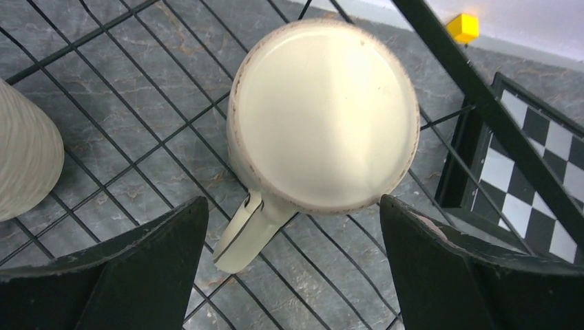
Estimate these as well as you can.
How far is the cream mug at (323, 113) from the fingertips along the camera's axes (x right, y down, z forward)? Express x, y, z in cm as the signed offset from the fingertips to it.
(1.5, -4.5, -0.1)
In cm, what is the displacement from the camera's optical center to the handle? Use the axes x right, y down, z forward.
(-1.9, 2.8, 16.7)
